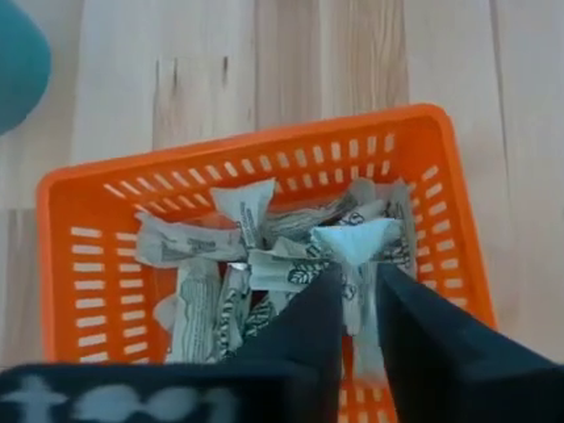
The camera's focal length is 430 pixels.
Need depth of the orange bin @ (255,166) from the camera.
Answer:
16.7 cm
Report the depth difference of the surface at (192,137) with respect to the surface at (167,410).
Answer:
18.3 cm
Can you tell me whether the surface at (76,49) or the surface at (71,267) is closer to the camera?
Answer:
the surface at (71,267)
Which is closer: the surface at (95,350), the surface at (333,296)?
Answer:
the surface at (333,296)
How far from the camera would you say the surface at (493,130) is?
Answer:
19.4 cm
